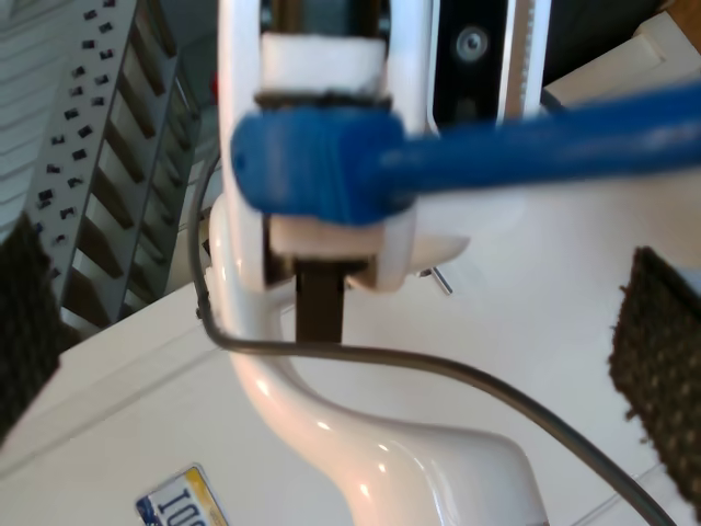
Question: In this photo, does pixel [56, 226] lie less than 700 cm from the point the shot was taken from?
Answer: Yes

